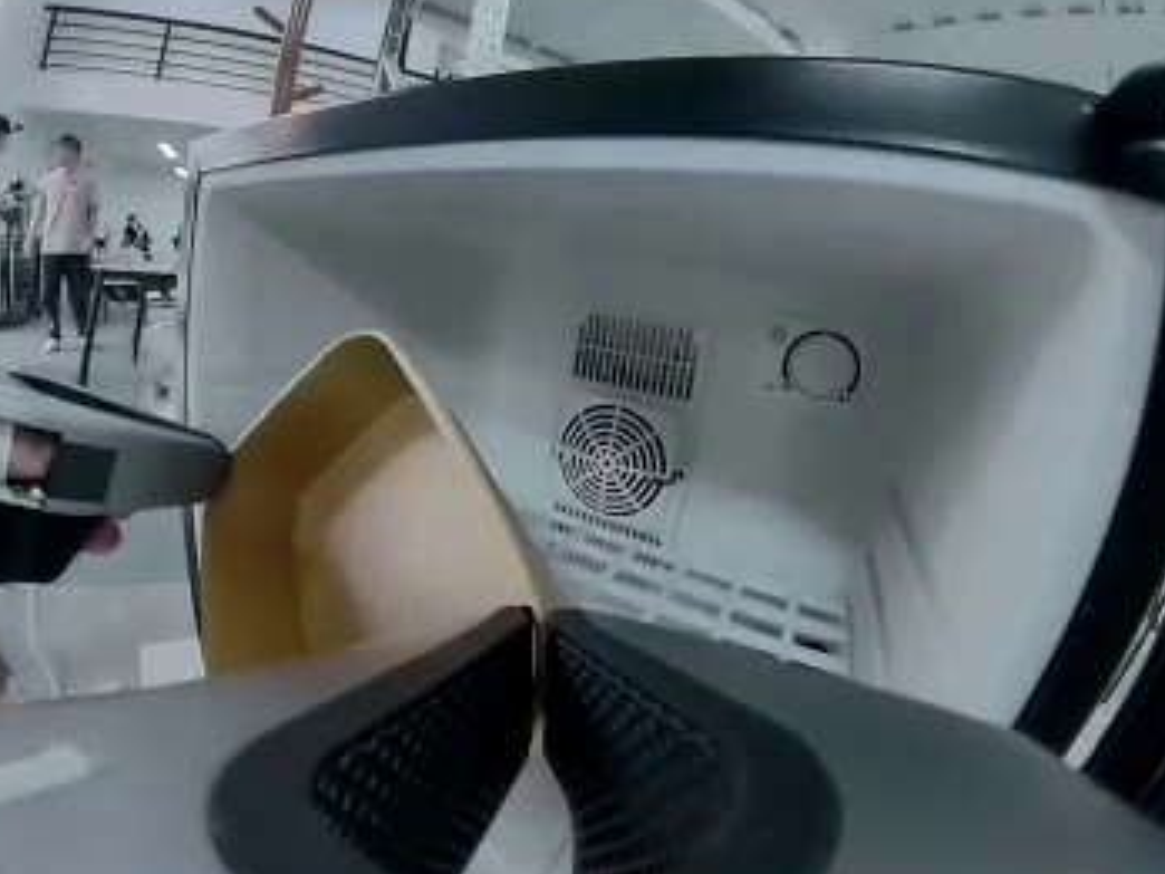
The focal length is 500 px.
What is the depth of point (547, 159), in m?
0.13
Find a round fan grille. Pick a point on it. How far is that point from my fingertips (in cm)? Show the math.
Where the fingertips would meet: pixel (524, 606), depth ≈ 10.7 cm
Round fan grille: pixel (617, 463), depth ≈ 34.3 cm
Forward = object depth - fingertip depth = 34.3 - 10.7 = 23.6 cm
Right of the fingertips ≈ 5.0 cm
Down from the fingertips ≈ 1.3 cm
Straight-line distance = √(forward² + right² + down²) = √(23.6² + 5.0² + 1.3²) = 24.2 cm
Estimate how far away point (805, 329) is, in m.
0.29
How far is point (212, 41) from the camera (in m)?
4.68
